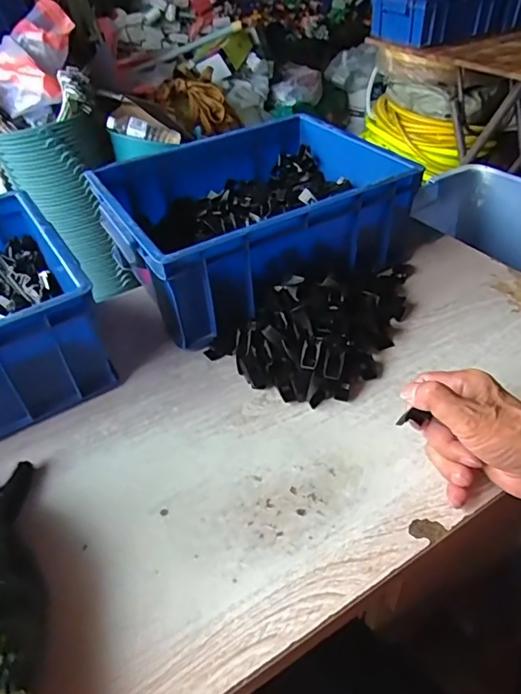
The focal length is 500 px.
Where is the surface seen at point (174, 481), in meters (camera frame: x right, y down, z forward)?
(-0.075, 0.117, 0.434)

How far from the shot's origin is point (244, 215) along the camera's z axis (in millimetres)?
670

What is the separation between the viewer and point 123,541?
395 mm

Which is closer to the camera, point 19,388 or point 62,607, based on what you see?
point 62,607

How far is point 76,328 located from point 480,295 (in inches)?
17.99

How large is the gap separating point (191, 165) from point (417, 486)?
50.4 centimetres

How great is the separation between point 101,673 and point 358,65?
2.70 m

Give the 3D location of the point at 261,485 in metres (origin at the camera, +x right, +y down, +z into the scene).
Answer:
(0.001, 0.118, 0.426)

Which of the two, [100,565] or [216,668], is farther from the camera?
[100,565]

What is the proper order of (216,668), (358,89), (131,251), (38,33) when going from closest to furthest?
(216,668) < (131,251) < (38,33) < (358,89)

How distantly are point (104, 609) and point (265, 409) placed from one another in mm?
217

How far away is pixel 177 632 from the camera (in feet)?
1.13

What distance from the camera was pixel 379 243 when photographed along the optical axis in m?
0.61

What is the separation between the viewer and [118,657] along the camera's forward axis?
1.094 feet

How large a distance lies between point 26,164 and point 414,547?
1424 mm

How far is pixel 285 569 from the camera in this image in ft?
1.21

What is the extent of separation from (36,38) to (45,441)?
1.38 m

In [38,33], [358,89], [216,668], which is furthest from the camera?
[358,89]

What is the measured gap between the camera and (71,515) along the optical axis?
1.352 feet

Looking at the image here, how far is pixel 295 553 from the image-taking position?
38.0 centimetres

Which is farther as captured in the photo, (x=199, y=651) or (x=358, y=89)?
(x=358, y=89)

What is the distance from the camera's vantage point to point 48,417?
0.49 meters

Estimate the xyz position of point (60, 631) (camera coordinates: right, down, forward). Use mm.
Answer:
(-136, 193, 337)
